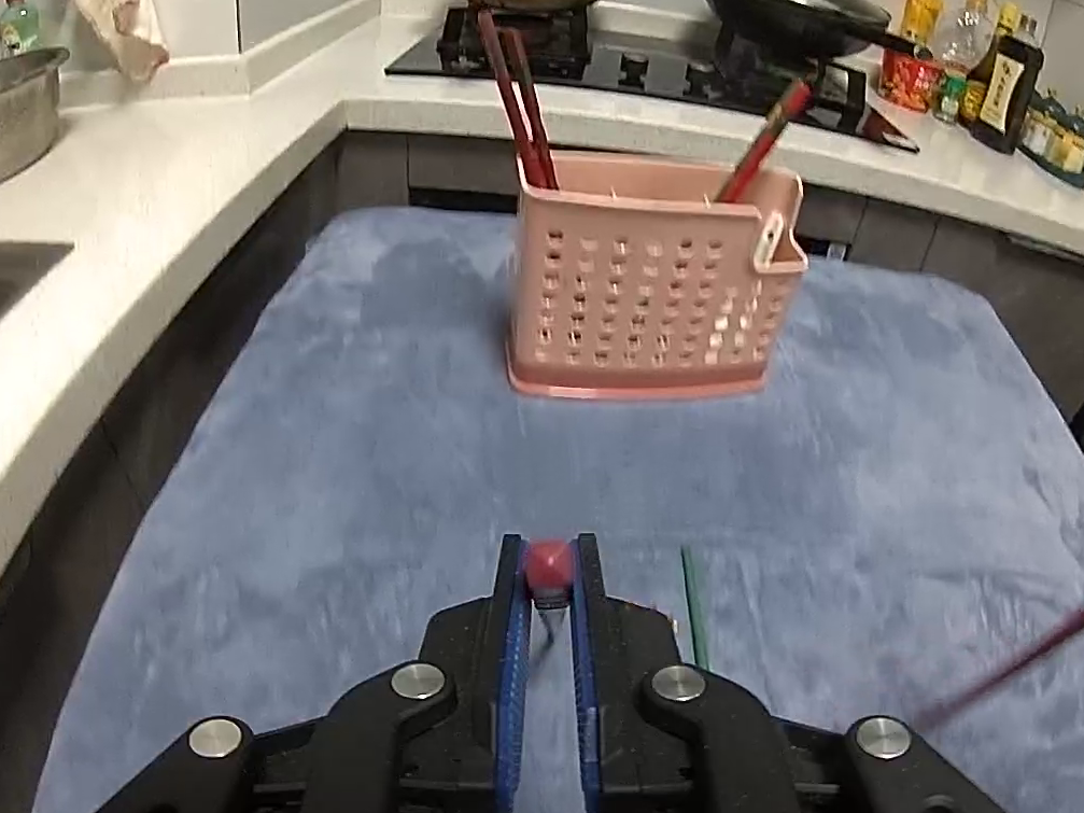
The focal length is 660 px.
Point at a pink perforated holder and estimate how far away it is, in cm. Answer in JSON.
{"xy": [651, 291], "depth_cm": 39.3}
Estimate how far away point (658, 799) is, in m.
0.067
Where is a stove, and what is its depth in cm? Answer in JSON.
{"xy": [747, 67], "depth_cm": 93.5}
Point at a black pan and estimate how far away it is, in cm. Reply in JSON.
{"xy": [801, 14], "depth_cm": 79.8}
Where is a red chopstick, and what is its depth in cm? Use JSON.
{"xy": [794, 101], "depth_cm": 35.8}
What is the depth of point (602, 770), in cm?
7.0
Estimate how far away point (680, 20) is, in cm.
113.5
